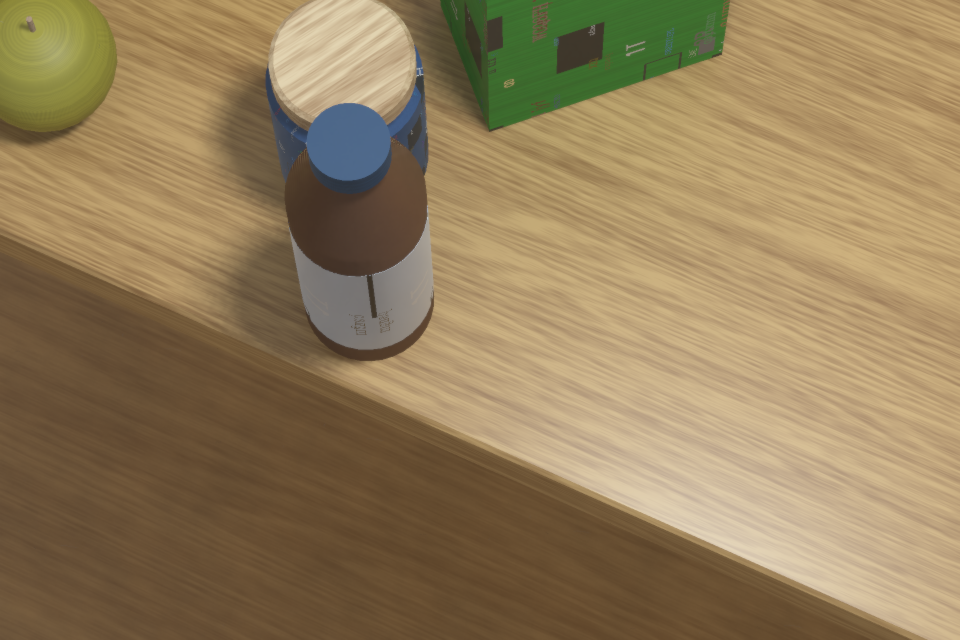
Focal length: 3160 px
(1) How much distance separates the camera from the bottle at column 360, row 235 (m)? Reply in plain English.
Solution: Roughly 1.16 m.
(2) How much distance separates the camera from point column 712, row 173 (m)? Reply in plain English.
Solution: Roughly 1.31 m.
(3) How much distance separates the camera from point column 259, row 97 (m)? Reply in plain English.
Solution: Roughly 1.32 m.
